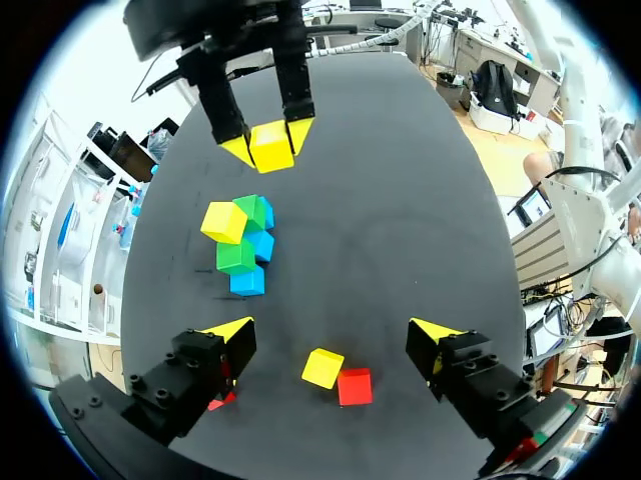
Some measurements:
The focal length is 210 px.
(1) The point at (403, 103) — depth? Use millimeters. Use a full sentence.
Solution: The point at (403, 103) appears at a camera distance of 319 mm.
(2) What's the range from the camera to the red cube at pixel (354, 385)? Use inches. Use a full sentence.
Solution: In camera coordinates, the red cube at pixel (354, 385) has a depth of 6.3 in.
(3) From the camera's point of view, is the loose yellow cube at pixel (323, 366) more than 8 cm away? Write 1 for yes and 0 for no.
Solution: 1
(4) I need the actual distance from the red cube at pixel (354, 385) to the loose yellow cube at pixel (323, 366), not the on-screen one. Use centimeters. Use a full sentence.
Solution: As the crow flies, the red cube at pixel (354, 385) to the loose yellow cube at pixel (323, 366) is 3.4 cm.
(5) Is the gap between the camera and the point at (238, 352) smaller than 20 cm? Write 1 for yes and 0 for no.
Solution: 1
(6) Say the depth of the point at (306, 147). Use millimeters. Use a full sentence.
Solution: The point at (306, 147) is at a depth of 302 mm.
